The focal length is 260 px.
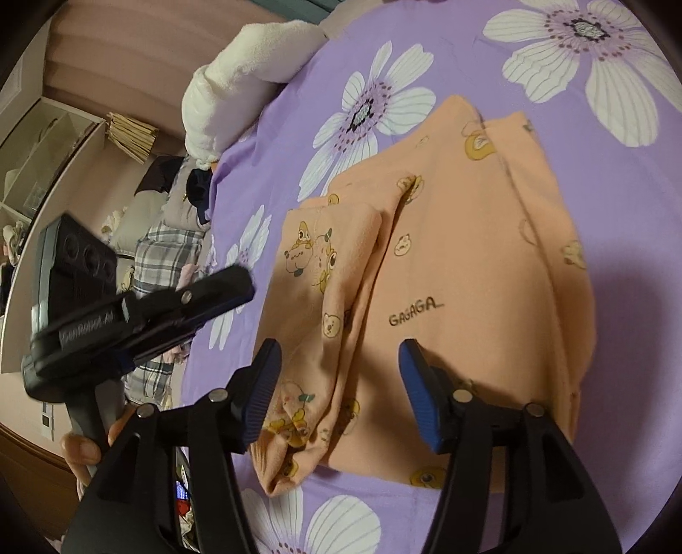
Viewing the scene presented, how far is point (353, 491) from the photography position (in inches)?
4.74

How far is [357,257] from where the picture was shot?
15.0cm

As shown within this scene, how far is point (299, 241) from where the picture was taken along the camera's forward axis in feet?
0.70

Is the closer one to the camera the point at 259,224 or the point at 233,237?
the point at 259,224

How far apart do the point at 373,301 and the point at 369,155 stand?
0.534ft

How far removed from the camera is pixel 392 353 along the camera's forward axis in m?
0.12

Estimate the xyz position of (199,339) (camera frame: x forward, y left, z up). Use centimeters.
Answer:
(52.7, 32.7, -14.0)

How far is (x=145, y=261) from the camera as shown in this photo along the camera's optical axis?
84.9 centimetres

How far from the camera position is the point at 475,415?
0.208ft

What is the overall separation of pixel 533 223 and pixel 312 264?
5.75 inches

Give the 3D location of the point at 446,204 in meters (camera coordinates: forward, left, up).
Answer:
(0.115, -0.050, 0.036)

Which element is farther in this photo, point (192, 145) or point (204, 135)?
point (192, 145)

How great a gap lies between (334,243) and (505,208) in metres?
0.11

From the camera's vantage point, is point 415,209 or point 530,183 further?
point 415,209

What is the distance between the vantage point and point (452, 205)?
112 mm

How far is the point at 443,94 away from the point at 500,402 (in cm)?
23.5

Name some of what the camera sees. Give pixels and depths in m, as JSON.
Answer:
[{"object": "white fluffy blanket", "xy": [243, 85], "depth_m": 0.389}]

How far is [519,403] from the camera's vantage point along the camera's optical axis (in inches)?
2.65
